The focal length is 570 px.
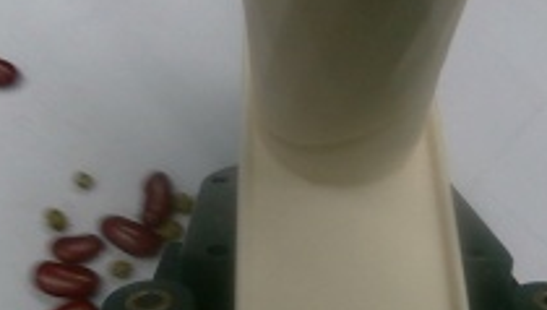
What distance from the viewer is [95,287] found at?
13.0 cm

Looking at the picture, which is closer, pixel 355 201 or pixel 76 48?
pixel 355 201

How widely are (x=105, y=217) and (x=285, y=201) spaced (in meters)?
0.071

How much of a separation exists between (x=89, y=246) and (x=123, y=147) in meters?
0.031

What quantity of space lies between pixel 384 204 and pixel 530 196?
0.123m

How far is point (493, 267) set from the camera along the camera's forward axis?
8.0cm

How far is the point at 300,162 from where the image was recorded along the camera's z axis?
9.0 centimetres

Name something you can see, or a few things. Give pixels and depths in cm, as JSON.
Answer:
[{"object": "cream handle", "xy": [350, 209], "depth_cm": 8.5}]

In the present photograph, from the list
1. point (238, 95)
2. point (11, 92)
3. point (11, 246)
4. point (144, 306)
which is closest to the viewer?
point (144, 306)

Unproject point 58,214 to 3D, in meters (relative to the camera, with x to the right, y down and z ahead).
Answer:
(-0.053, 0.015, 0.138)

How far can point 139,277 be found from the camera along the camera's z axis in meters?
0.135

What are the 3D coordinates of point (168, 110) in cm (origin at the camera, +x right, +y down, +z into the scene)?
(-3.0, -1.3, 16.5)

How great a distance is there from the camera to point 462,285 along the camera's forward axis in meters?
0.075

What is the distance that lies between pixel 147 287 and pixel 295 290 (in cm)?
2.0

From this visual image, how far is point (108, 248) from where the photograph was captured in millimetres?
137

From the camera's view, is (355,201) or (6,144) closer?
(355,201)

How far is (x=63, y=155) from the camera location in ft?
0.485

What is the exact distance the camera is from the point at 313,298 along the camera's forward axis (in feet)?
0.247
